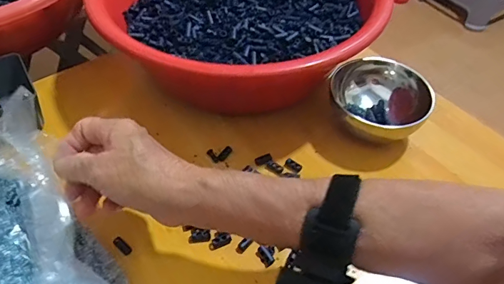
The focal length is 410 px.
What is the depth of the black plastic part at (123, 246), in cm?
38.1
